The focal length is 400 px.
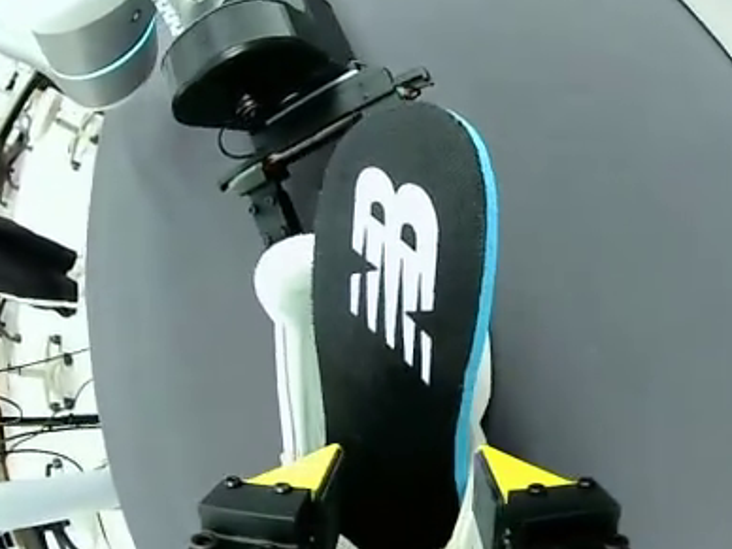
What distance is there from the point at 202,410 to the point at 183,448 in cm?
4.3

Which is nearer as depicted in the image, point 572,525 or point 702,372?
point 572,525

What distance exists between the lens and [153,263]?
1.089 feet

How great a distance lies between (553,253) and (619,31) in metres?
0.204

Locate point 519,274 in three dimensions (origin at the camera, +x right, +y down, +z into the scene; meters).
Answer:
(0.088, -0.001, 0.216)

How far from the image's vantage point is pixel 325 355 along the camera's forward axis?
120 millimetres

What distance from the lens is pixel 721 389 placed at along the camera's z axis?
155mm

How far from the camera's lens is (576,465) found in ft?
0.592

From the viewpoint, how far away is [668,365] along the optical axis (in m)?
0.172

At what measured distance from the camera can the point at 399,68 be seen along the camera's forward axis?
27.9 centimetres

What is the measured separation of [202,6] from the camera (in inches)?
6.90

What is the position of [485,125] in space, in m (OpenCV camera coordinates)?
(0.078, -0.101, 0.244)

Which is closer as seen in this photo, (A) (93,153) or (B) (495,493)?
(B) (495,493)

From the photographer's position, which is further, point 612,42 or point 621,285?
point 612,42

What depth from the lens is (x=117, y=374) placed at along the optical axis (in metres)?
0.328

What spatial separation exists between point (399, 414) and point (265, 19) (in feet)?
0.496

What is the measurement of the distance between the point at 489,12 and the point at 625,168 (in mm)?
174

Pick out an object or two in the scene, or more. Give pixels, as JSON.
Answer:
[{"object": "insole", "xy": [395, 332]}]
